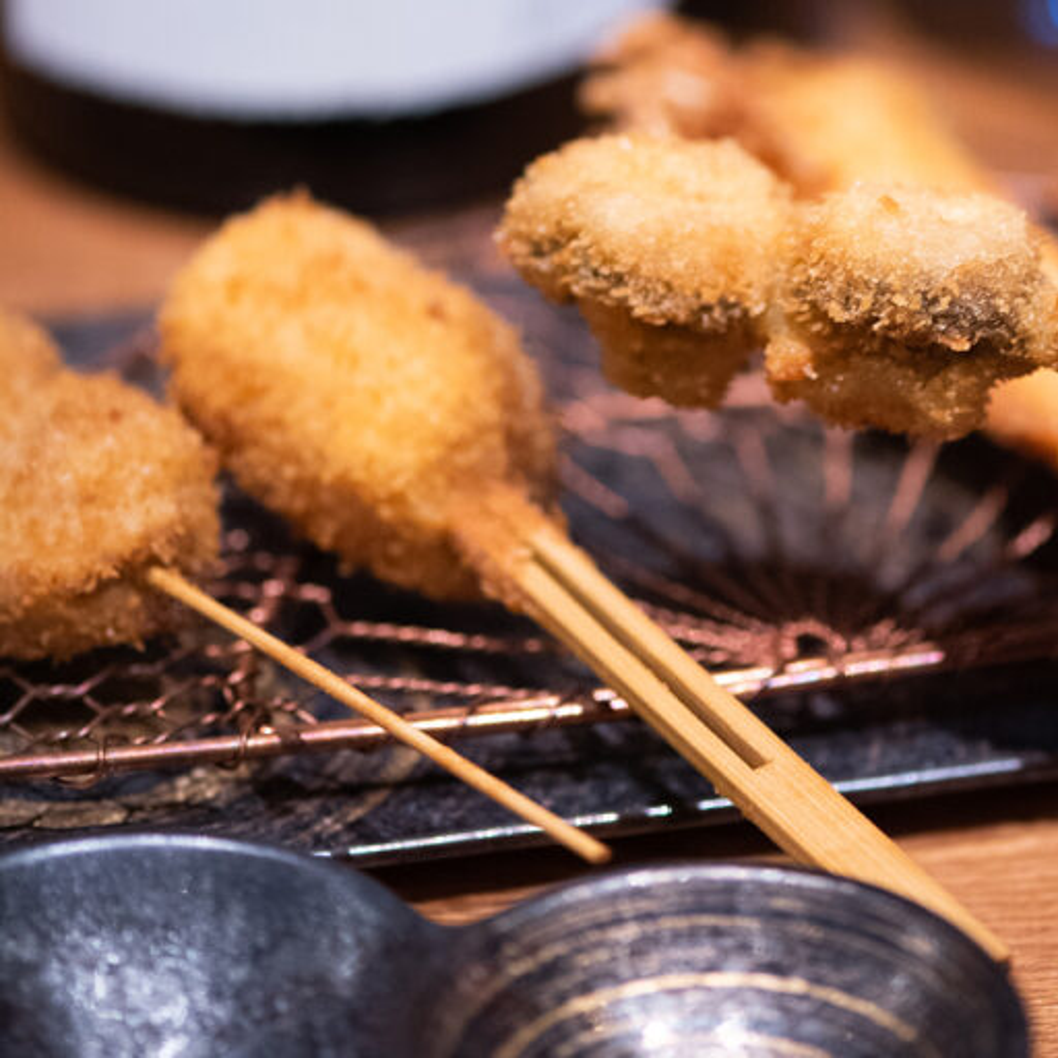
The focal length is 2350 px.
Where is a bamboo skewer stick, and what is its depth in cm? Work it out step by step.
Pixel: (689, 705)
Edges: (461, 511), (1007, 957)
Span in pixels = √((1007 − 461)² + (957 − 511)²) = 705 px
Physical span ≈ 7.2 cm
Distance from the camera = focal length × physical span ÷ span in pixels = 2350 × 7.2 ÷ 705 = 24.0 cm
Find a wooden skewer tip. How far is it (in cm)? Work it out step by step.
Pixel: (377, 716)
Edges: (149, 571), (608, 856)
Span in pixels = √((608 − 149)² + (856 − 571)²) = 540 px
Physical span ≈ 5.5 cm
Distance from the camera = focal length × physical span ÷ span in pixels = 2350 × 5.5 ÷ 540 = 23.9 cm
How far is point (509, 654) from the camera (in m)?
0.281
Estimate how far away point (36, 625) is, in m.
0.252
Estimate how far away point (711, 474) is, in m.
0.319
